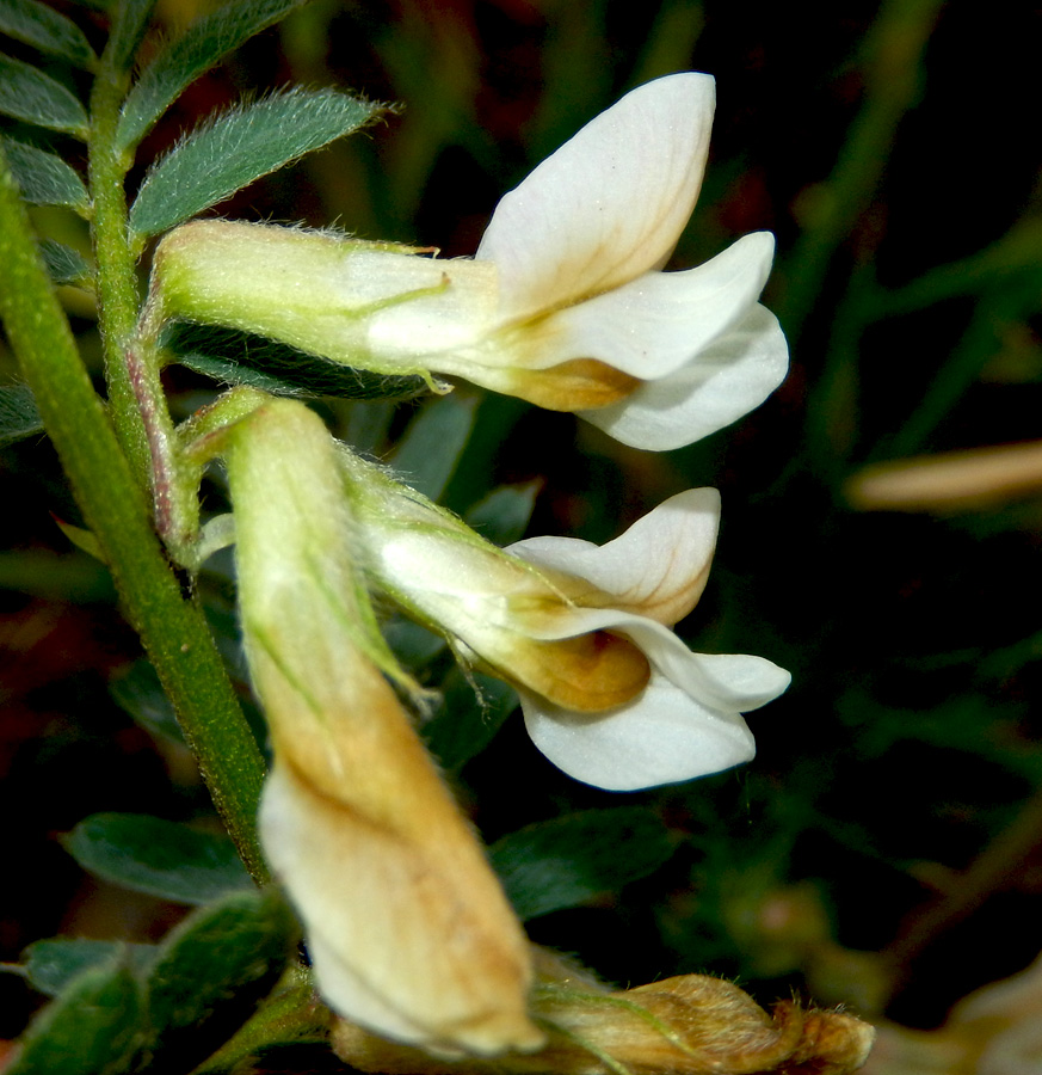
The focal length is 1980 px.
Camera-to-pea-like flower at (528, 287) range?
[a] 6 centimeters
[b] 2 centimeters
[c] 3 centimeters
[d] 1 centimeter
[a] 6 centimeters
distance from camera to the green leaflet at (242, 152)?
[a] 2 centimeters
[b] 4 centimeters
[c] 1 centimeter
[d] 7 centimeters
[d] 7 centimeters
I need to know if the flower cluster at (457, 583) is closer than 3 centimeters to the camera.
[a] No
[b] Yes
[a] No
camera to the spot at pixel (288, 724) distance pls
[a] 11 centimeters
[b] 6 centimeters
[b] 6 centimeters
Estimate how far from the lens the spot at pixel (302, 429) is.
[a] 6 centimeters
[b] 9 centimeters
[a] 6 centimeters
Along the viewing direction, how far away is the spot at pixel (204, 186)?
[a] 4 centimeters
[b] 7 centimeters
[b] 7 centimeters
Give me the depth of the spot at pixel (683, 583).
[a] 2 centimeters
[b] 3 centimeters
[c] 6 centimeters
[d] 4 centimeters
[c] 6 centimeters
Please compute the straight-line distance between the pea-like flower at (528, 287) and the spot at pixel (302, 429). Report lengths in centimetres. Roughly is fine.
1 centimeter
